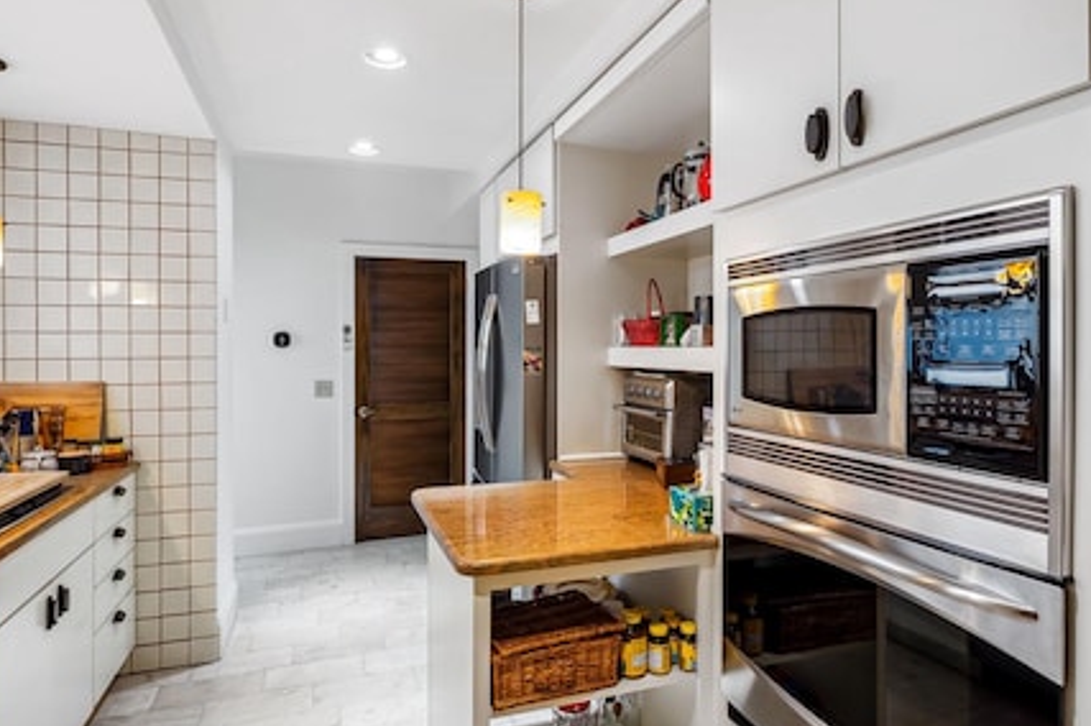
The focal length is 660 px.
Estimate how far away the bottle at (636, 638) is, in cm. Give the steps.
Edges: (635, 607), (634, 678)
Real span ≈ 17.7 cm
Span in pixels = √((635 − 634)² + (678 − 607)²) = 71 px
Depth = focal length × real span / span in pixels = 660 × 17.7 / 71 = 164.5 cm
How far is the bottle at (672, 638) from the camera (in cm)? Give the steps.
Edges: (667, 609), (674, 665)
Real span ≈ 14.3 cm
Span in pixels = √((674 − 667)² + (665 − 609)²) = 56 px
Depth = focal length × real span / span in pixels = 660 × 14.3 / 56 = 168.5 cm
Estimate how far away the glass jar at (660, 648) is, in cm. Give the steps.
Edges: (660, 620), (660, 675)
Real span ≈ 13.8 cm
Span in pixels = 675 − 620 = 55 px
Depth = focal length × real span / span in pixels = 660 × 13.8 / 55 = 165.6 cm
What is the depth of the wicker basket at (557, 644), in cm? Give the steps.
Edges: (490, 651), (622, 651)
Real span ≈ 30.6 cm
Span in pixels = 622 − 490 = 132 px
Depth = focal length × real span / span in pixels = 660 × 30.6 / 132 = 153.0 cm
